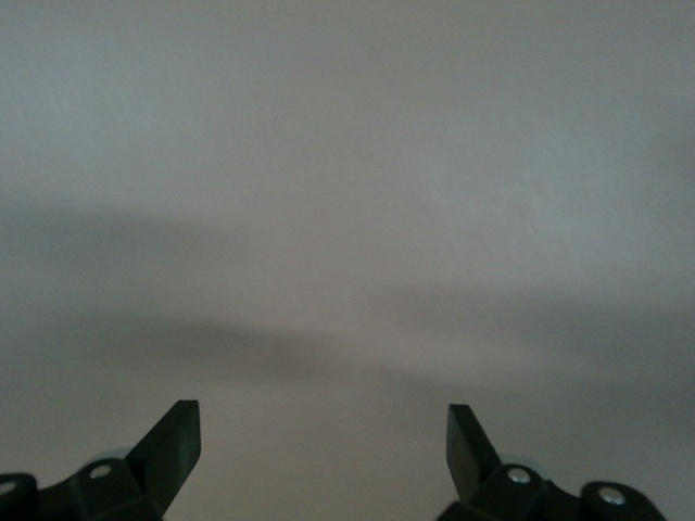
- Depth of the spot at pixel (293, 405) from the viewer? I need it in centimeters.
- around 28.8 cm
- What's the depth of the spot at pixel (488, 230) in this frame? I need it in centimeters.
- around 27.8 cm
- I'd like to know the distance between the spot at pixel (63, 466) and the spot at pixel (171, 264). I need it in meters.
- around 0.161 m
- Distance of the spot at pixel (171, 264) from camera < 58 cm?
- yes
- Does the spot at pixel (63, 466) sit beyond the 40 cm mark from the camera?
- no
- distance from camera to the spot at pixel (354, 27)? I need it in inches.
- around 10.1 in
